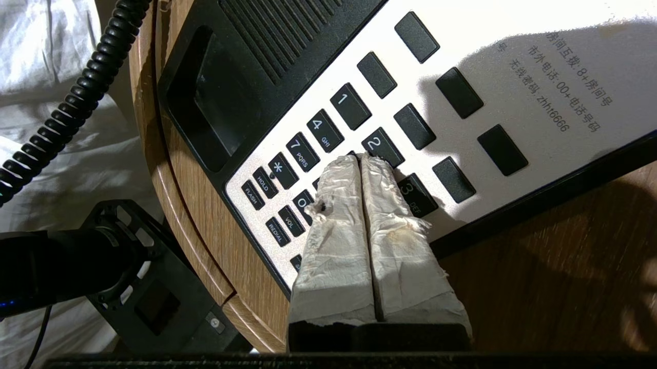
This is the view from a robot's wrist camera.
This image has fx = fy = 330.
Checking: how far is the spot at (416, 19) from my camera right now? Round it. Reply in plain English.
Its depth is about 10 cm.
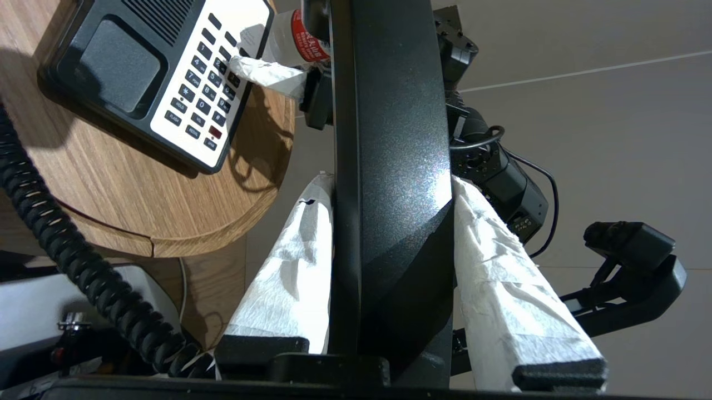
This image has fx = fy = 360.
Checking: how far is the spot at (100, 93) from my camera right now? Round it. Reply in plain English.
Its depth is about 26 cm.
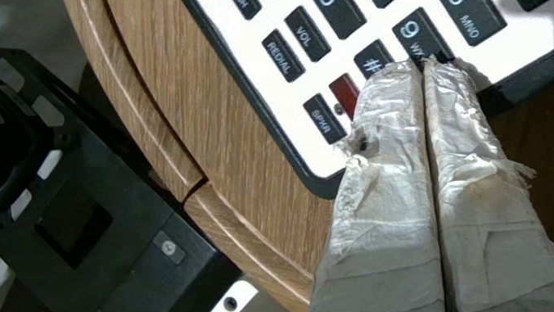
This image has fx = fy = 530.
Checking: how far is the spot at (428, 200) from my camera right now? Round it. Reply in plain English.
Its depth is about 9 cm.
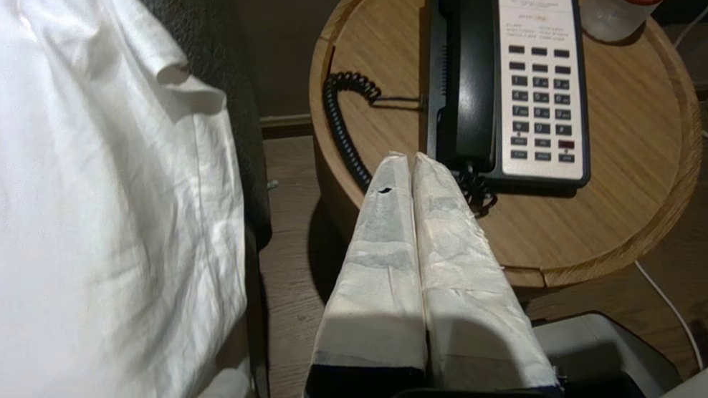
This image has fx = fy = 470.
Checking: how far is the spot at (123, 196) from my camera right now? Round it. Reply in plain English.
Its depth is about 35 cm.
